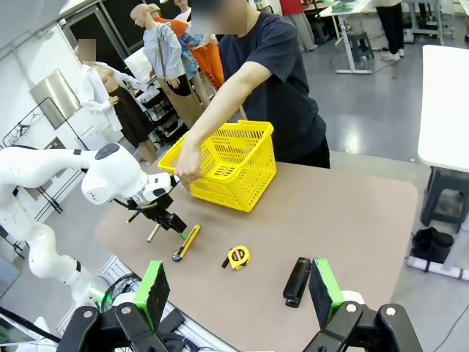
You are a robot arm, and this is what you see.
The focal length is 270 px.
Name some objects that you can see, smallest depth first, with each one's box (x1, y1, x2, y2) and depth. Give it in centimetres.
- yellow tape measure: [222, 246, 251, 270]; 70.5 cm
- white table: [418, 45, 469, 276]; 70.5 cm
- gray plastic stool: [421, 167, 469, 232]; 114.1 cm
- black shoe: [410, 241, 450, 264]; 117.4 cm
- black shoe: [412, 227, 454, 248]; 126.4 cm
- mannequin: [130, 4, 204, 128]; 200.2 cm
- mannequin: [74, 40, 158, 164]; 213.3 cm
- metal clothes rack: [2, 97, 89, 258]; 309.9 cm
- gray plastic stool: [347, 31, 374, 62]; 325.7 cm
- gray plastic stool: [310, 20, 331, 44]; 411.3 cm

